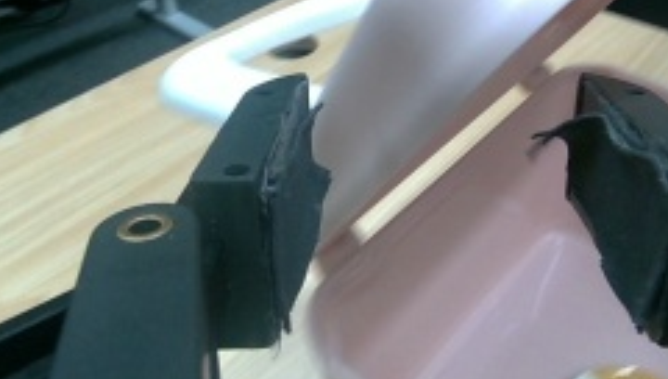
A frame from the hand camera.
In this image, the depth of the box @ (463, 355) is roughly 32.7 centimetres.
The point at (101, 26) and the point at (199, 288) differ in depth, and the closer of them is the point at (199, 288).
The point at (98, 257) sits 7.0 centimetres from the camera.
